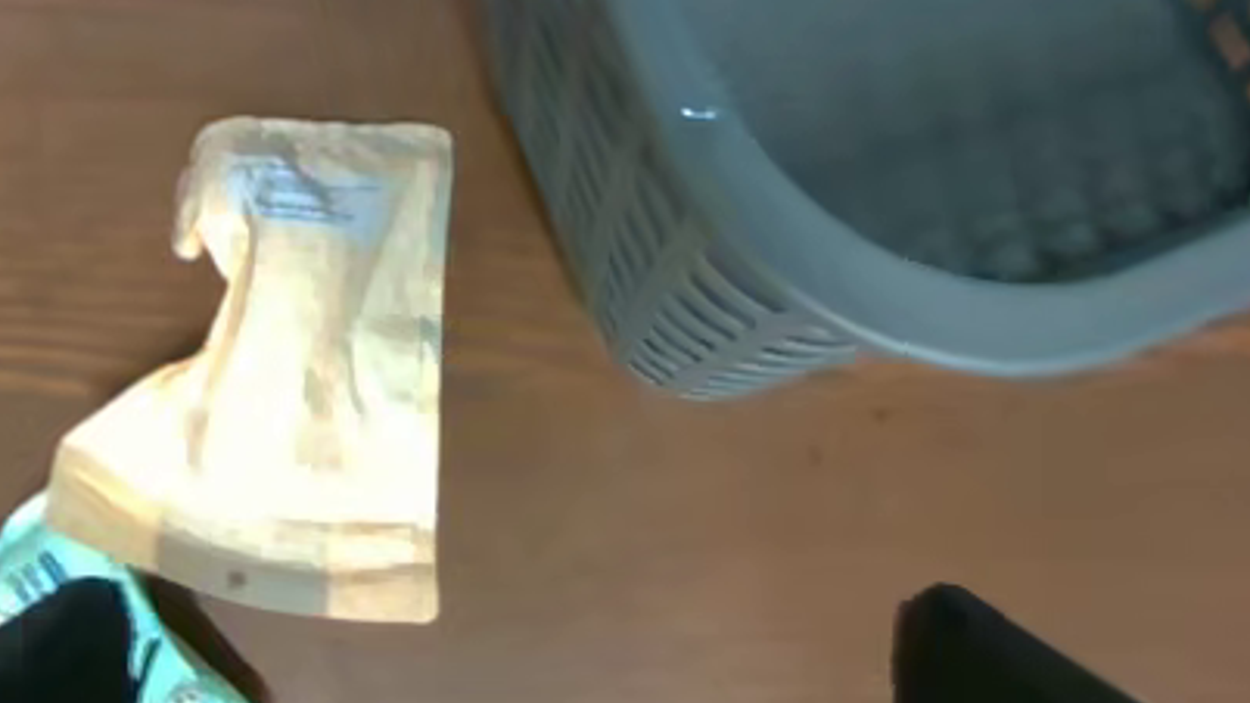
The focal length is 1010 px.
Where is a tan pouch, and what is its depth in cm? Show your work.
Position in the image: (247, 477)
Endpoints: (240, 603), (259, 118)
Size in the image = sqrt((259 - 240)^2 + (603 - 118)^2) = 485 px
True size ≈ 21.2 cm
Depth = focal length * true size / size in the image = 1010 * 21.2 / 485 = 44.1 cm
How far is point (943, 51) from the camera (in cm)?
50.9
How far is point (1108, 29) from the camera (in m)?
0.524
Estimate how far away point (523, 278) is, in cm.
47.9
